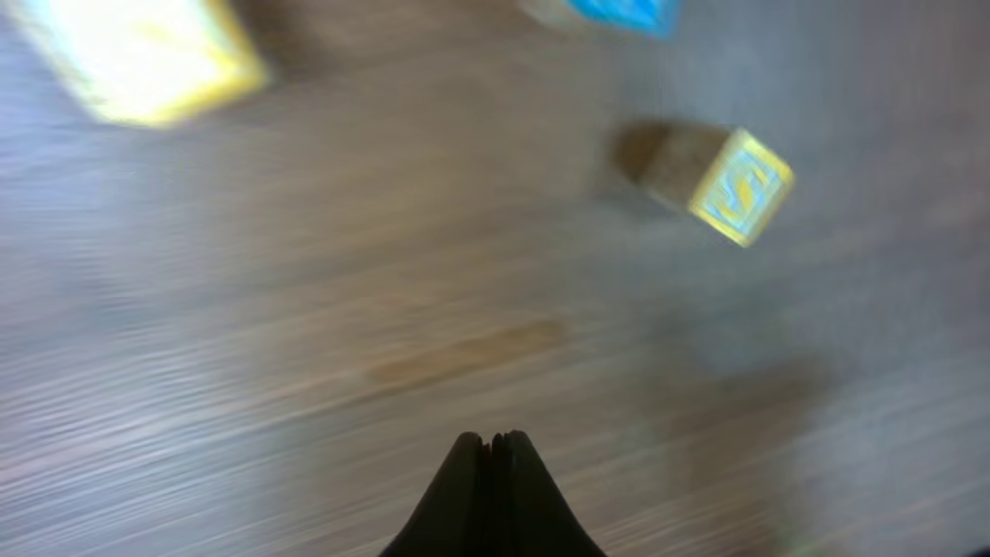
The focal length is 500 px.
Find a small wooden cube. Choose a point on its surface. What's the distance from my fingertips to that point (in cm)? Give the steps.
Where the fingertips would meet: pixel (491, 457), depth ≈ 9.5 cm
Small wooden cube: pixel (716, 175), depth ≈ 16.1 cm
Forward = object depth - fingertip depth = 16.1 - 9.5 = 6.6 cm
Right of the fingertips ≈ 7.2 cm
Down from the fingertips ≈ -6.7 cm
Straight-line distance = √(forward² + right² + down²) = √(6.6² + 7.2² + (-6.7)²) = 11.8 cm
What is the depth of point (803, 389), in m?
0.263
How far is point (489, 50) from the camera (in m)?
0.154
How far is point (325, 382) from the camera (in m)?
0.186
